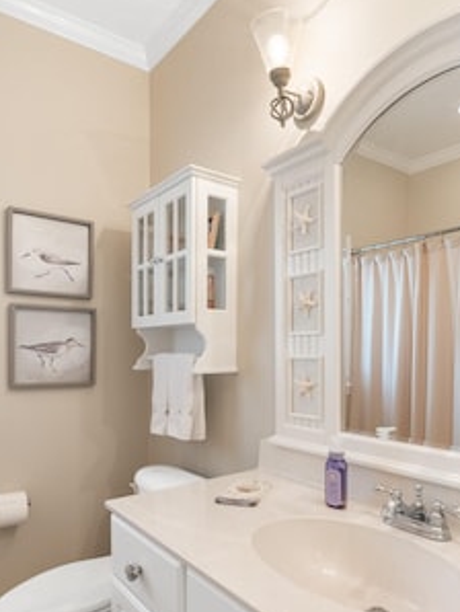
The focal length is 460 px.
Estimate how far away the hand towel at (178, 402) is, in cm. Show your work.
Edge pixels: (178, 353), (178, 440)
Real size ≈ 34.2 cm
Size in pixels = 440 - 353 = 87 px
Depth = focal length × real size / size in pixels = 460 × 34.2 / 87 = 180.8 cm
